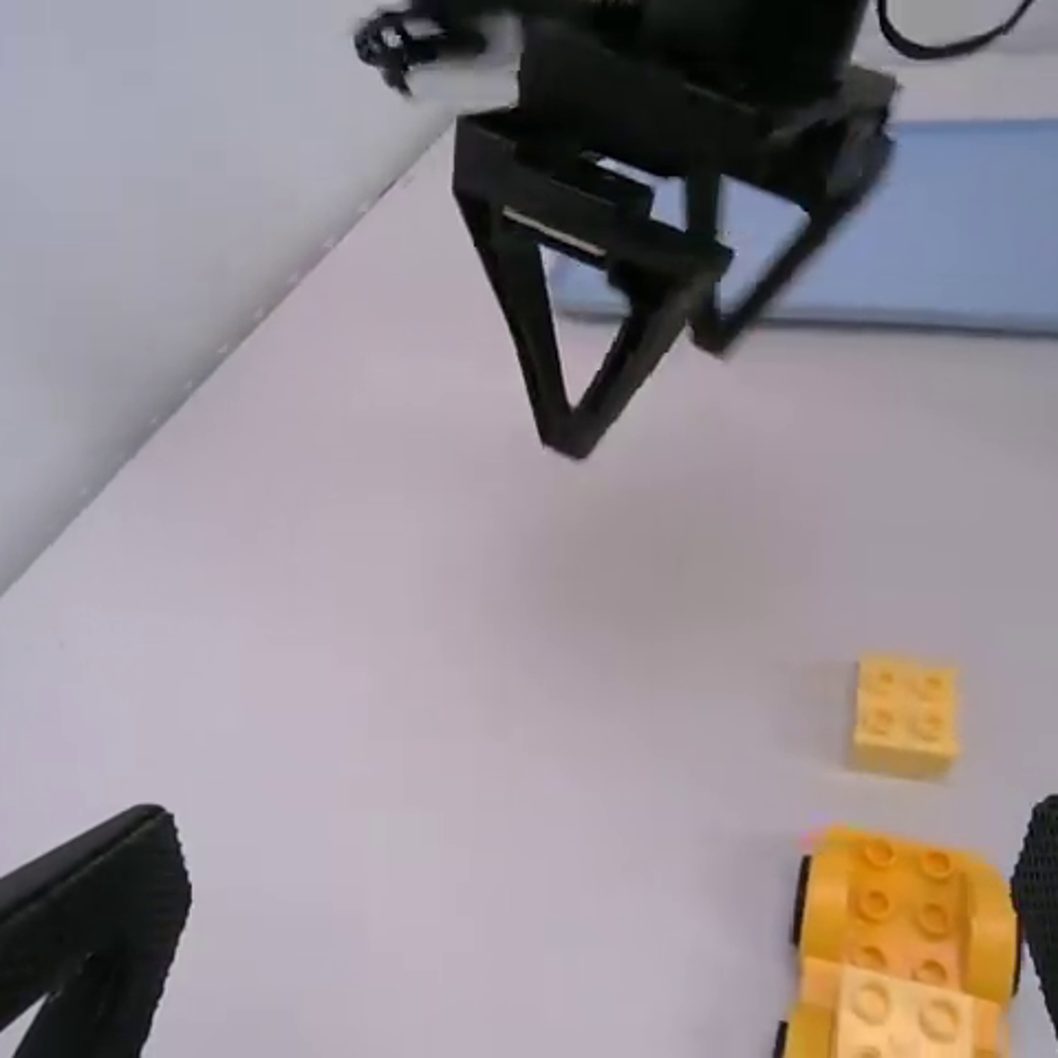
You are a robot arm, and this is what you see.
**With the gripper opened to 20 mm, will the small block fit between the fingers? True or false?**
false

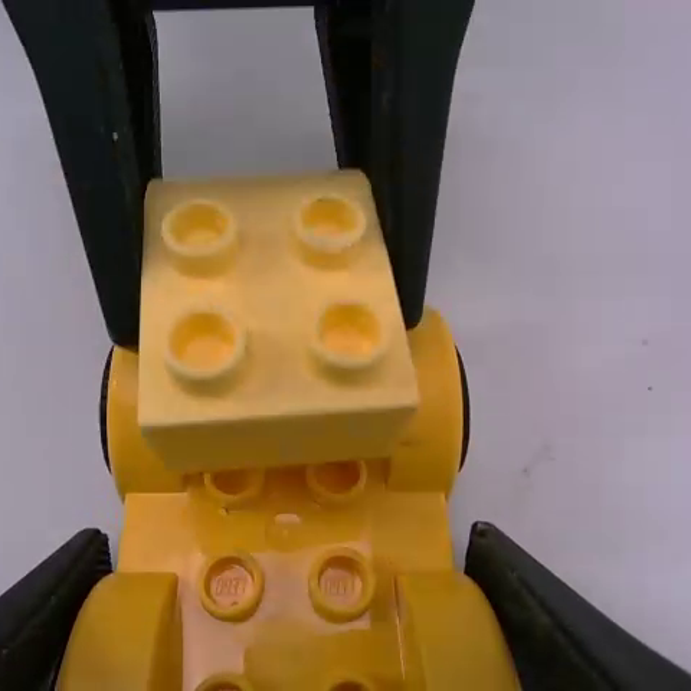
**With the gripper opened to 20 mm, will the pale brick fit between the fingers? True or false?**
false

